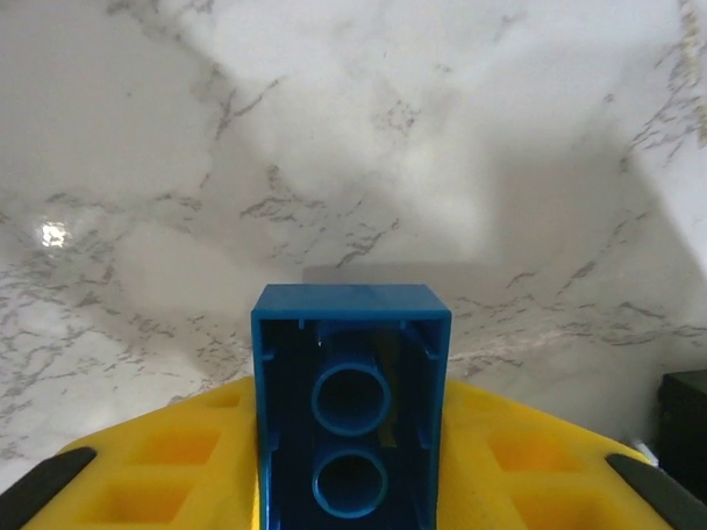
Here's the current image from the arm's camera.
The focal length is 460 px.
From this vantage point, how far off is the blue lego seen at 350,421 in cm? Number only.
7.5
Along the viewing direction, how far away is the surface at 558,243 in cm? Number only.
11.0
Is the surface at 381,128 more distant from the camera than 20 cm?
no
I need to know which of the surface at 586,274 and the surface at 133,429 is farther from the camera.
surface at 586,274
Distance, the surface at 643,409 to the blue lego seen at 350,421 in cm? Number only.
8.9
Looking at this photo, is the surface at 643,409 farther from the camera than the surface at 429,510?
yes
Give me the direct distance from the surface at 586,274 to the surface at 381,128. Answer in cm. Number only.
6.2
